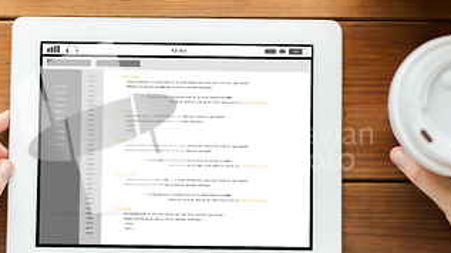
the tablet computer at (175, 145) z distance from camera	37.0 centimetres
